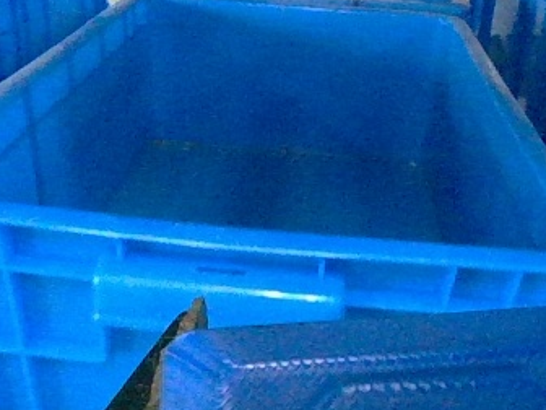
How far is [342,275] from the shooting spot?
10.37 inches

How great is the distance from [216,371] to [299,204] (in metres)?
0.54

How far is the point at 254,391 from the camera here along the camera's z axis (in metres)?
0.06

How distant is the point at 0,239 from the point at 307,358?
236mm

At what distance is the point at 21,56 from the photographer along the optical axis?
2.639ft

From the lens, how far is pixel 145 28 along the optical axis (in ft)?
2.09

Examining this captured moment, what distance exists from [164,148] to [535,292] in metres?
0.48

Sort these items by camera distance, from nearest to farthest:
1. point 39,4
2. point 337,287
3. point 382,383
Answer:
point 382,383
point 337,287
point 39,4

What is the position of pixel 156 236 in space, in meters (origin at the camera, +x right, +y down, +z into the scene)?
(-0.045, 0.012, 0.257)

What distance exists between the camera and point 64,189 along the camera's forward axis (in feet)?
1.56

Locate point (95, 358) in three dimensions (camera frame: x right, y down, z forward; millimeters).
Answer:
(-80, 70, 301)

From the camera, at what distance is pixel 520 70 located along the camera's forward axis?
0.76m

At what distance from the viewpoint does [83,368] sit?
315 millimetres

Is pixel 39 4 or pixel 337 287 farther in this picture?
pixel 39 4

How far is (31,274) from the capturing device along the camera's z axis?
0.937ft

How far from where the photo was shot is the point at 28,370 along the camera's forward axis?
31.0cm

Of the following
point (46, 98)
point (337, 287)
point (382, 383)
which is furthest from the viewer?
point (46, 98)

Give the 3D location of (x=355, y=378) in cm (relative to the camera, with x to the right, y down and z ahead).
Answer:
(0.8, 1.6, 6.2)

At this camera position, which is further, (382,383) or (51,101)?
(51,101)

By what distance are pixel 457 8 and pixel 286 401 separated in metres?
0.64

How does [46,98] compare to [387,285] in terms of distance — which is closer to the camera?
[387,285]

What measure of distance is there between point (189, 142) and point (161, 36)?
0.367 feet

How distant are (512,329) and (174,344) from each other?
1.34 inches
